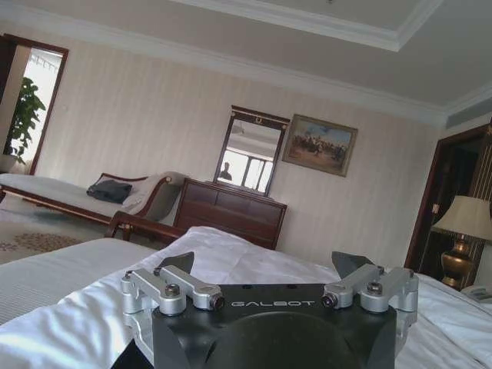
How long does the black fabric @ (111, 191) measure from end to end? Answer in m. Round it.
0.4

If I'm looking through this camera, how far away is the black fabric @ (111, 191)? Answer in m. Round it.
3.3

